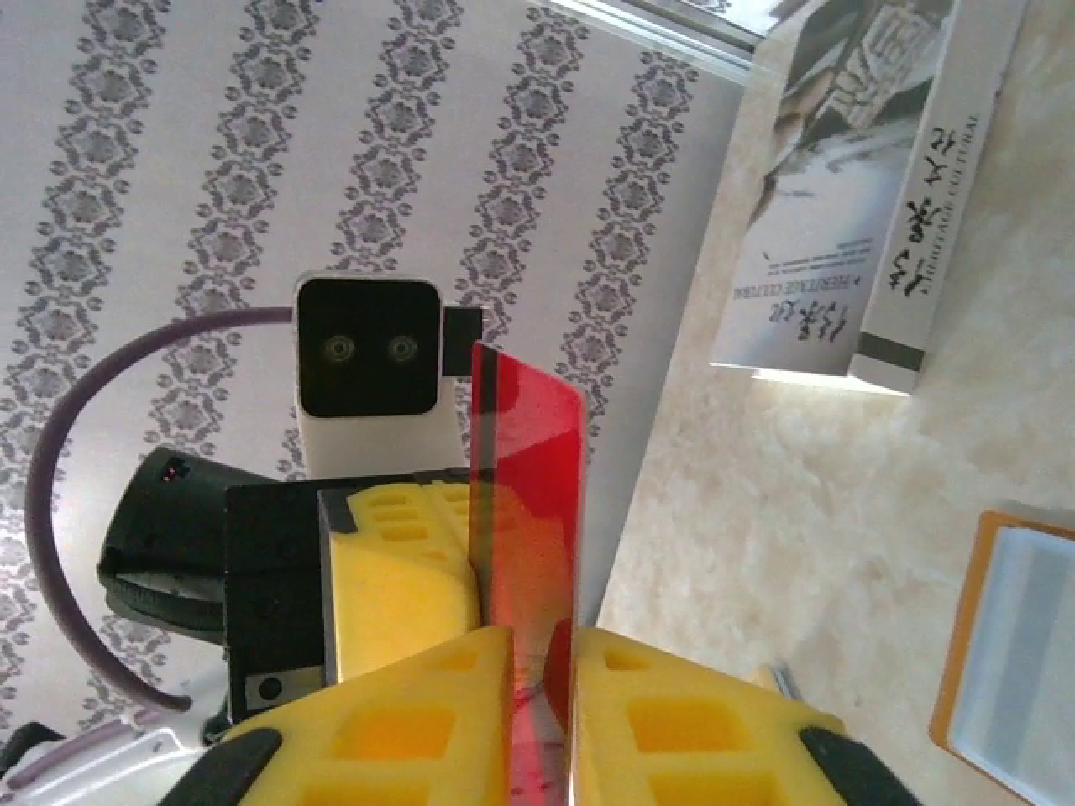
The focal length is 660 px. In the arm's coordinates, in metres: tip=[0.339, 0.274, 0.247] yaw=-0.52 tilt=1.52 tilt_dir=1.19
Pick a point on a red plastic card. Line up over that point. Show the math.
Red plastic card: at (528, 427)
Where the gripper would land: (542, 659)
Offset right in the picture ≈ 0.025 m (measured in the arm's xy plane; from this camera angle, the point appears left of the landing spot)
Offset up in the picture ≈ 0.018 m
Picture right, in the arm's axes = (cos(yaw), sin(yaw)) = (cos(-0.52), sin(-0.52)) = (0.868, -0.497)
Picture up, in the arm's axes = (-sin(yaw), cos(yaw)) = (0.497, 0.868)
Move = offset right × picture right + offset up × picture up = 0.025 × (0.868, -0.497) + 0.018 × (0.497, 0.868) = (0.031, 0.003) m
New position = tip + move = (0.339, 0.274) + (0.031, 0.003) = (0.370, 0.277) m
Length of the move = √(0.031² + 0.003²) = 0.031 m
Lined up to begin with (within 0.02 m)? 0.031 ≥ 0.02, so no
